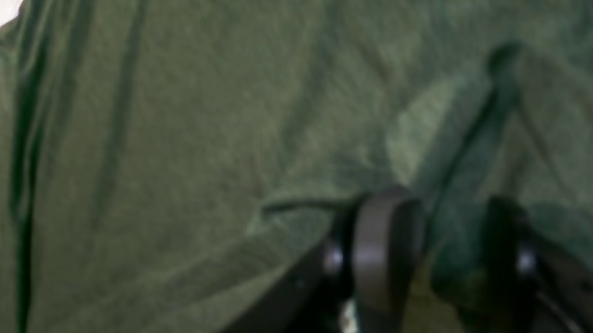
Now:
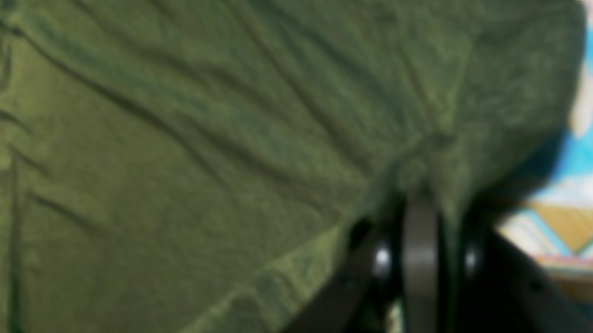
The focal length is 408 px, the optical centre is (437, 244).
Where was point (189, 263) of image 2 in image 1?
hidden
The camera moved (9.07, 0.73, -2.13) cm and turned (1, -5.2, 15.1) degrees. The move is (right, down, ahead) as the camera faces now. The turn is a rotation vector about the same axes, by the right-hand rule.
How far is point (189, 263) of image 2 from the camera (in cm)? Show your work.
In image 1: hidden, so can't triangulate
Estimated depth ≈ 18.4 cm
